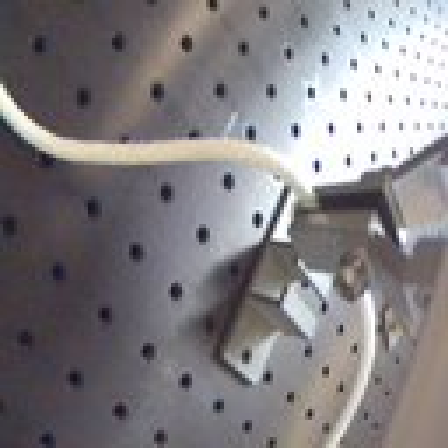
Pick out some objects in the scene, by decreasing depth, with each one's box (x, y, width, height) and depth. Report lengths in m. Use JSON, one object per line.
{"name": "metal bracket", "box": [382, 304, 20, 46], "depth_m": 0.290}
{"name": "metal bracket", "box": [220, 242, 98, 143], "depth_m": 0.173}
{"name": "white cable", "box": [0, 84, 315, 122], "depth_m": 0.127}

